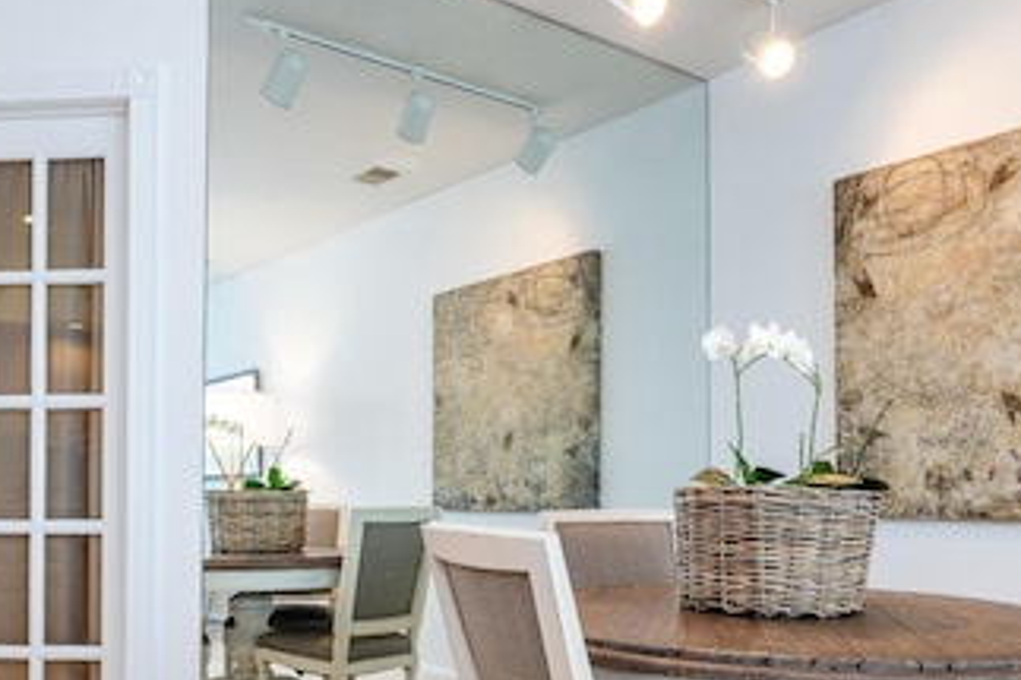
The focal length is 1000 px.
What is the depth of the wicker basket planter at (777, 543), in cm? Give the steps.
Opposite edges: (675, 549), (873, 553)
Actual size ≈ 34.1 cm
Size in pixels = √((873 - 675)² + (553 - 549)²) = 198 px
Distance from the camera = focal length × actual size / size in pixels = 1000 × 34.1 / 198 = 172.2 cm
